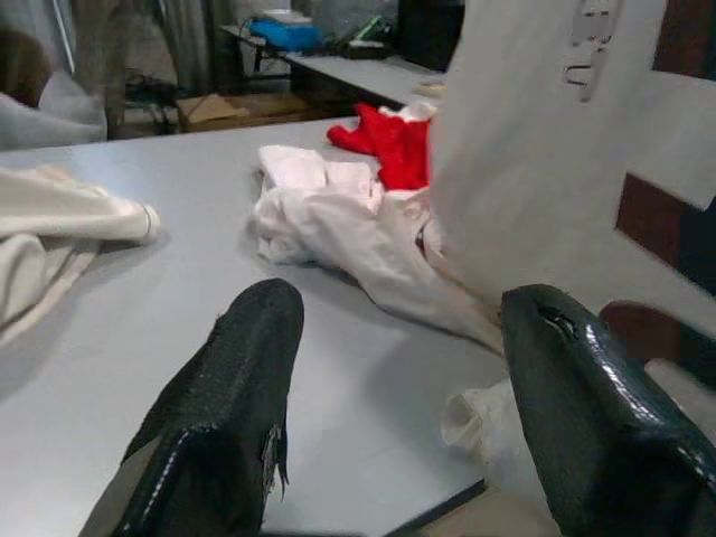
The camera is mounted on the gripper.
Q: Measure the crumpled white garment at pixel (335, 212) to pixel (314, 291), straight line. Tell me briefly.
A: ~7.8 cm
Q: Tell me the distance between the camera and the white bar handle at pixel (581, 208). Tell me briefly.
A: I don't see a white bar handle.
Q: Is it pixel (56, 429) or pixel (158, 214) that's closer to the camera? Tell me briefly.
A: Pixel (56, 429), it seems.
